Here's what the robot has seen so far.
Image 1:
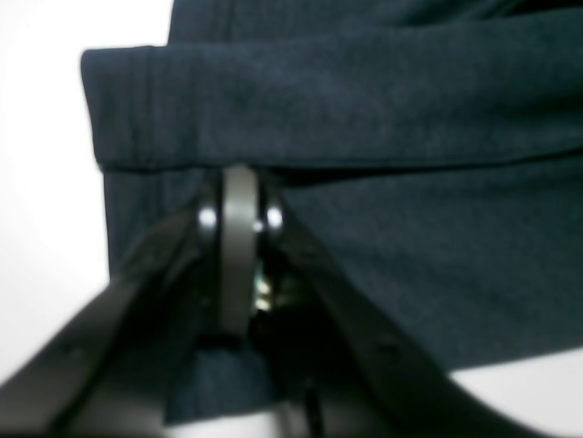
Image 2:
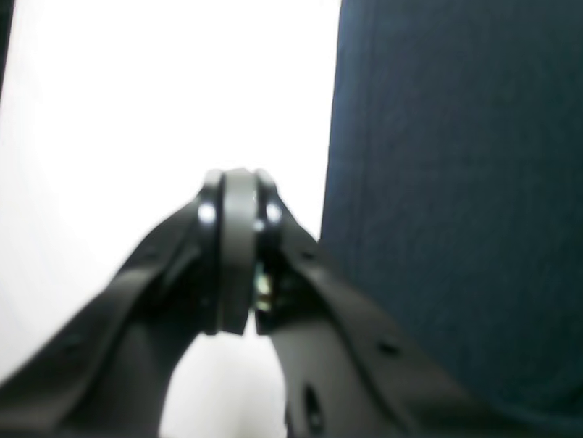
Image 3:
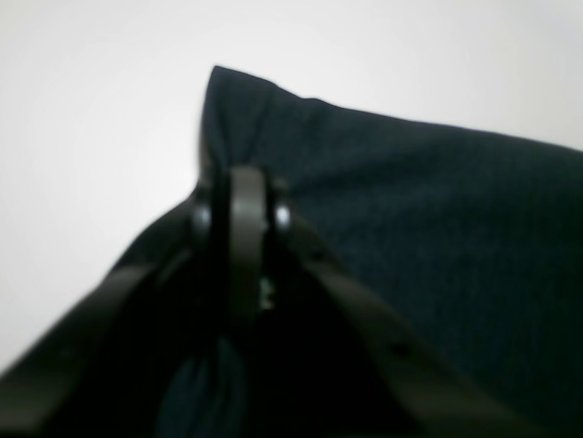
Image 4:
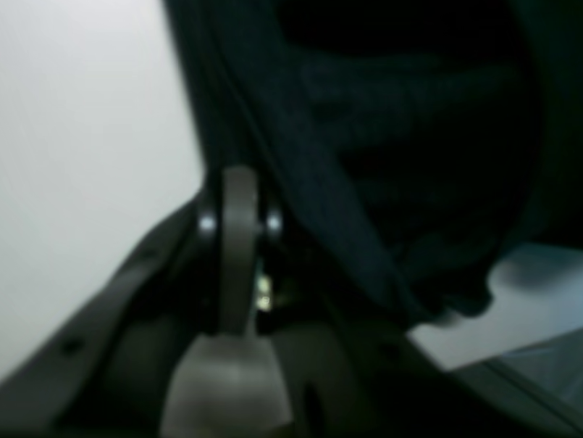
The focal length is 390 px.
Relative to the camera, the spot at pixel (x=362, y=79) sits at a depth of 15 cm.
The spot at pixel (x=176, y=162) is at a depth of 14 cm.
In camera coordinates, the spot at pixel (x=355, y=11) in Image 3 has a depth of 17 cm.
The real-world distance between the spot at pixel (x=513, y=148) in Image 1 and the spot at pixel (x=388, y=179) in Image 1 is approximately 4 cm.
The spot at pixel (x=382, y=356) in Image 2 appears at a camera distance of 6 cm.
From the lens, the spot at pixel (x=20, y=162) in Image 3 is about 12 cm away.
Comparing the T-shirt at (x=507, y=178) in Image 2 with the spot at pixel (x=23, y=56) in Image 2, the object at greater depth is the spot at pixel (x=23, y=56) in Image 2.
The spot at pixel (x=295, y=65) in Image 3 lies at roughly 16 cm from the camera.
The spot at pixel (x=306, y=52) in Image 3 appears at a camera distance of 16 cm.
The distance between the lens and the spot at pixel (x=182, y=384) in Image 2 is 21 cm.
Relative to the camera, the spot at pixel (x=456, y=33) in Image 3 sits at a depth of 18 cm.
